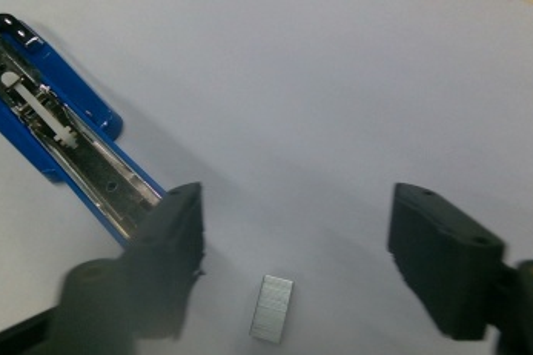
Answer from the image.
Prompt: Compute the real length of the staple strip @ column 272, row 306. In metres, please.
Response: 0.025 metres

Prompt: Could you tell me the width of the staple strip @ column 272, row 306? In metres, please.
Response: 0.013 metres

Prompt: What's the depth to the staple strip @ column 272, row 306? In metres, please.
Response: 0.138 metres

